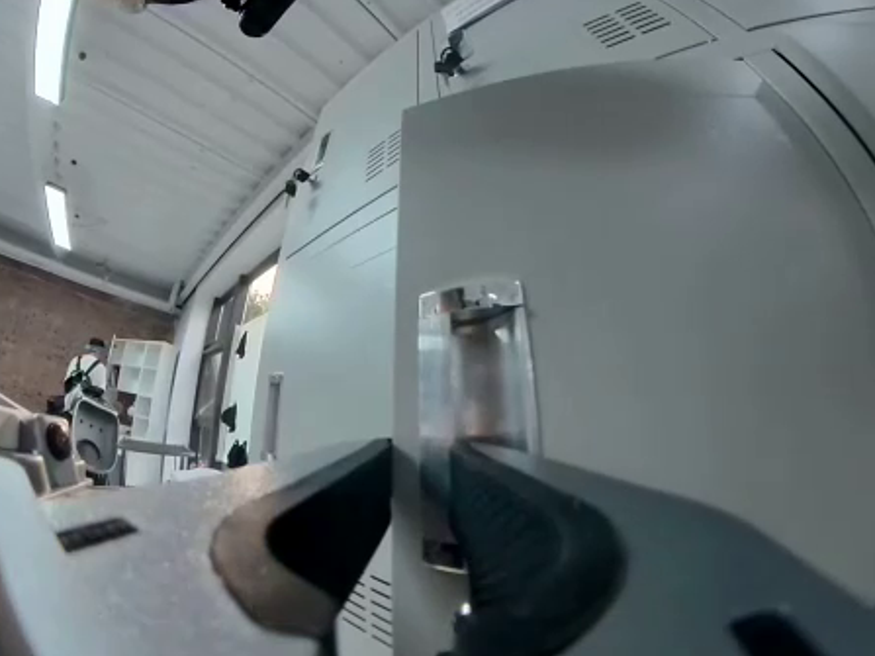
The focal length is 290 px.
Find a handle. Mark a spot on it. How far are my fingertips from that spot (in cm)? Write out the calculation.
Where the fingertips would meet: pixel (413, 437), depth ≈ 10.7 cm
Handle: pixel (470, 359), depth ≈ 11.0 cm
Forward = object depth − fingertip depth = 11.0 − 10.7 = 0.3 cm
Right of the fingertips ≈ 2.2 cm
Down from the fingertips ≈ -3.0 cm
Total distance = √(forward² + right² + down²) = √(0.3² + 2.2² + (-3.0)²) = 3.7 cm
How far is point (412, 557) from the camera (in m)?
0.097
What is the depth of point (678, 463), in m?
0.075
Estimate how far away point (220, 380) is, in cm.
230.9
